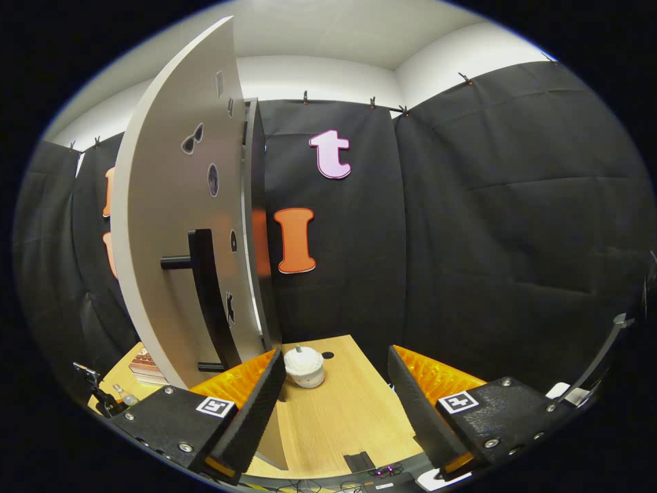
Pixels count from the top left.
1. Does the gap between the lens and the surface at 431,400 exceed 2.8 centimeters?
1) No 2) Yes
2
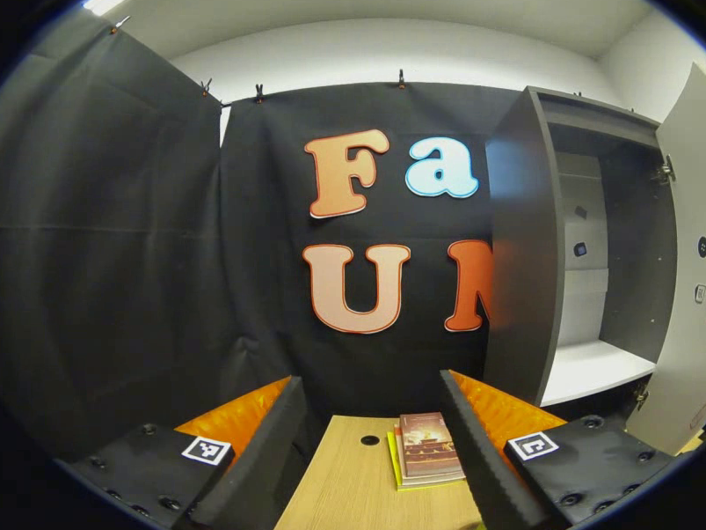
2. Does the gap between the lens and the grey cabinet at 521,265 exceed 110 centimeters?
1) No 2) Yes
1
